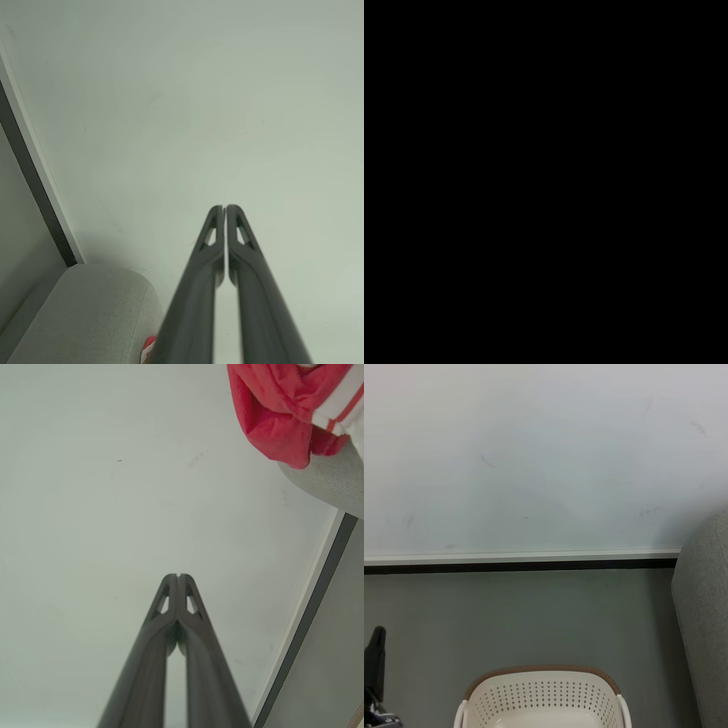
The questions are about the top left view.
depth separation the spot at pixel column 170, row 60 to the spot at pixel column 11, row 258: 147 mm
camera depth of the pale wall at column 299, row 127: 541 mm
the seat at column 97, row 308 depth estimate: 586 mm
the spot at pixel column 68, row 22 / the pale wall at column 299, row 127 distance: 527 mm
distance from camera to the spot at pixel column 68, row 22: 521 mm
line length the seat at column 97, row 308 to the spot at pixel column 52, row 243: 346 mm
